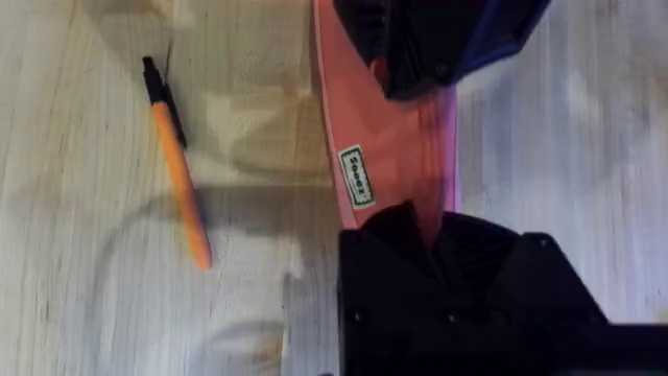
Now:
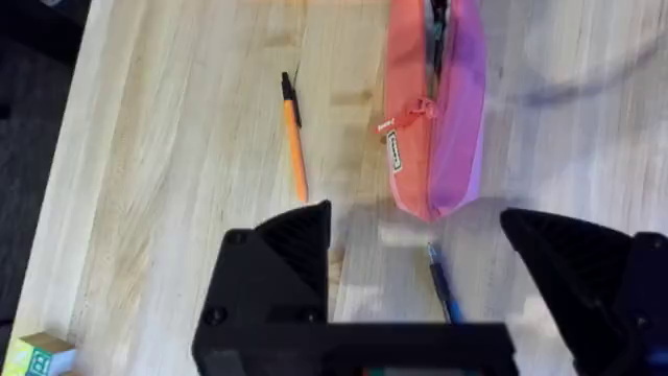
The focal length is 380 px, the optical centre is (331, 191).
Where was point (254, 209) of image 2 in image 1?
[112, 293]
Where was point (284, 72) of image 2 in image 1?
[146, 57]
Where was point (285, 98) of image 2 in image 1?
[153, 100]
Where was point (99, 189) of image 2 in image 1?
out of view
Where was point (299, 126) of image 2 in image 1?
[182, 145]
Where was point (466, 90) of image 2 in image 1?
moved
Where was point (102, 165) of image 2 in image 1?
out of view
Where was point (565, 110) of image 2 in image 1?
[537, 112]
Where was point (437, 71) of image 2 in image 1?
moved
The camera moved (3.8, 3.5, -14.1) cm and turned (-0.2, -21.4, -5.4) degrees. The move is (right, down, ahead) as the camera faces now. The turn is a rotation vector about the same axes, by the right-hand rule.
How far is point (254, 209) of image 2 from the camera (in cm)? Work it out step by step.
Match in image 1: (112, 293)
Lens distortion: small
With the camera's turn undone = (112, 293) rotated by (0.2, 21.4, 5.4) degrees = (267, 267)
Disparity in y = 267 - 209 = 58 px
Pixels from centre = 267 - 191 = 76 px
Depth = (focal length × move down - pixels from centre × move ahead) / disparity = (380 × 3.5 - 76 × (-14.1)) / 58 = (1330 - (-1071.6)) / 58 = 2401.6 / 58 = 41.4 cm
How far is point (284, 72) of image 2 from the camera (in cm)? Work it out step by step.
Match in image 1: (146, 57)
Lens distortion: small
With the camera's turn undone = (146, 57) rotated by (0.2, 21.4, 5.4) degrees = (312, 59)
Disparity in x = 312 - 284 = 28 px
Pixels from centre = 312 - 331 = -19 px
Depth = (focal length × move right - pixels from centre × move ahead) / disparity = (380 × 3.8 - (-19) × (-14.1)) / 28 = (1444 - 267.9) / 28 = 1176.1 / 28 = 42.0 cm
